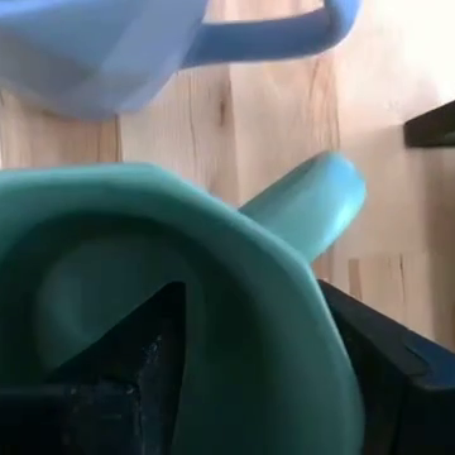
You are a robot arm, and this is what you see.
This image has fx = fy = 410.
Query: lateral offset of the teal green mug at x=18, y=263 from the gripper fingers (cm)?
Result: 5.8 left
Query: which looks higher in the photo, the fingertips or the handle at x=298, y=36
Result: the handle at x=298, y=36
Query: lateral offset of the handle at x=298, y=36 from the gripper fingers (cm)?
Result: 1.3 right
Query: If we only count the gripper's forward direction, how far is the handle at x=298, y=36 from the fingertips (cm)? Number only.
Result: 2.4
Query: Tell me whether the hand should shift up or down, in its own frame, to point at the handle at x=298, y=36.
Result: up
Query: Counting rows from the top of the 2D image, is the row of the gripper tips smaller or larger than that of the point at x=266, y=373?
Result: smaller
